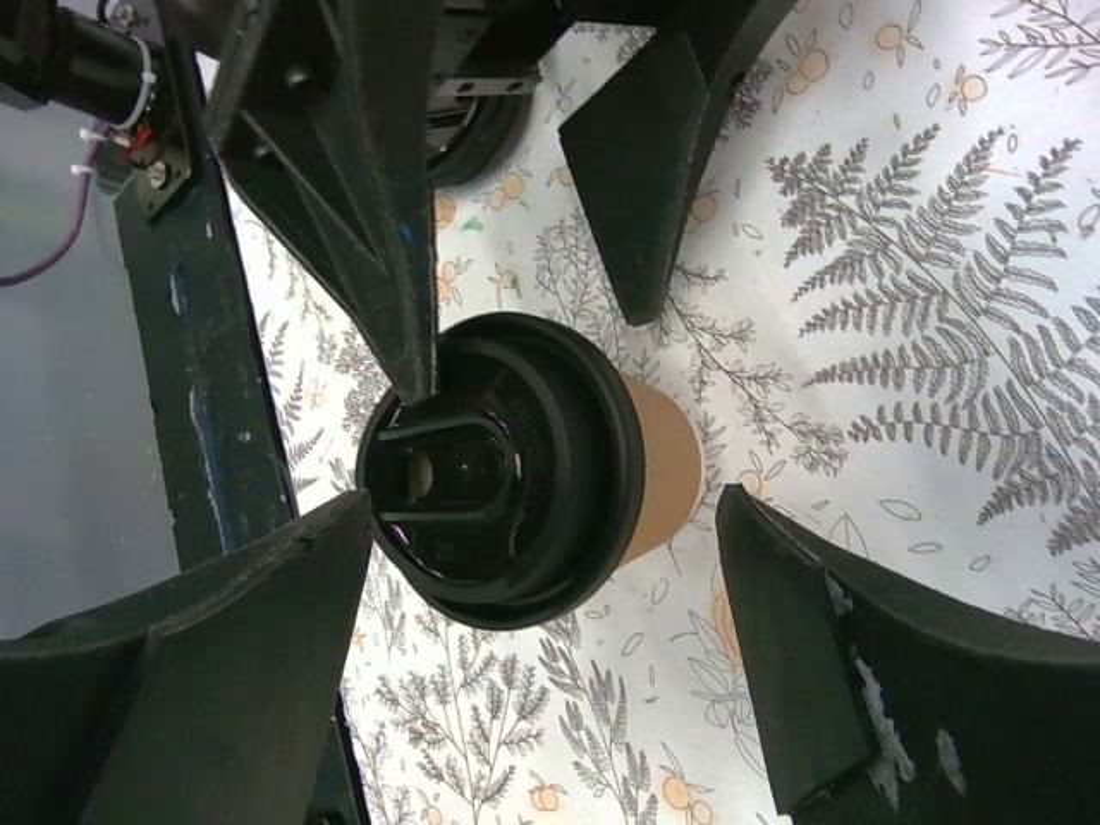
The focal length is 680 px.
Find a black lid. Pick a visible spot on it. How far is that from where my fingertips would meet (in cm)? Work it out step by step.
Where the fingertips would meet: at (544, 507), depth: about 14.9 cm
Black lid: at (506, 482), depth: about 17.1 cm
Ahead = object depth - fingertip depth = 17.1 - 14.9 = 2.2 cm
Right of the fingertips: about -1.0 cm
Down from the fingertips: about -0.3 cm
Distance = sqrt(ahead^2 + right^2 + down^2) = sqrt(2.2^2 + (-1.0)^2 + (-0.3)^2) = 2.4 cm
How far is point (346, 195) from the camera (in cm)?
15.7
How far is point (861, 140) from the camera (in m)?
0.226
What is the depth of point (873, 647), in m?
0.079
